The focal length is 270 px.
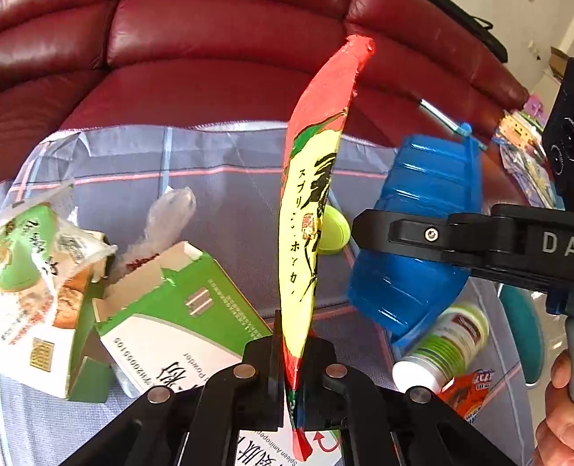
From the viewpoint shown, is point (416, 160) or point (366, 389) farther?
point (416, 160)

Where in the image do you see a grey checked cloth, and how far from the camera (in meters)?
[224, 194], 0.256 meters

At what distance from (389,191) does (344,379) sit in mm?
104

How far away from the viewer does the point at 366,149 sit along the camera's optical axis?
0.376m

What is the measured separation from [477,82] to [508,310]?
1.133m

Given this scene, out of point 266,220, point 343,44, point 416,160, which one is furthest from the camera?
point 343,44

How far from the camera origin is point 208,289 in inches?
5.14

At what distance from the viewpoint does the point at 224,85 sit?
0.518 m

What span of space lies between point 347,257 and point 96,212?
239mm

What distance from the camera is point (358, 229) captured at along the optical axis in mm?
125

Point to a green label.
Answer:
[445,348]

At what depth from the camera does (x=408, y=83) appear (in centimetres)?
84.2

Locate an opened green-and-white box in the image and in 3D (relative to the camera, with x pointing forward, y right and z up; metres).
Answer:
(188, 317), at (0.119, -0.047, -0.040)

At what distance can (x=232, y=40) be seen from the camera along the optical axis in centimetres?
60.6

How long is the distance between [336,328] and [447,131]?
2.862 feet

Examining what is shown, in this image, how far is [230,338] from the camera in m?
0.125

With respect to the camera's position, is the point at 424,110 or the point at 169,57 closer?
the point at 169,57

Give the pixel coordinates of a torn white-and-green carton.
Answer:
(25,300)

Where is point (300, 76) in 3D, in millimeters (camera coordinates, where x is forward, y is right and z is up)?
(682, 37, 445)

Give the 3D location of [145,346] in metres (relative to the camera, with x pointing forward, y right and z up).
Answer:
(0.103, -0.064, -0.050)

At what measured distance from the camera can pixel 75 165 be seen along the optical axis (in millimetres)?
226

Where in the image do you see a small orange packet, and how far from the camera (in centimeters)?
[471, 388], 14.0 centimeters
